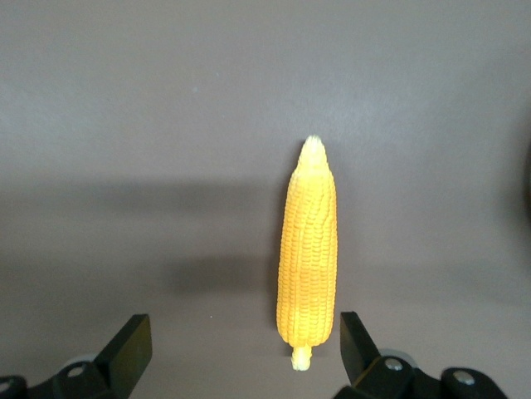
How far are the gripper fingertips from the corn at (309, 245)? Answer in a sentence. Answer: Measured from the fingertips, the corn at (309, 245) is 8.9 cm away.
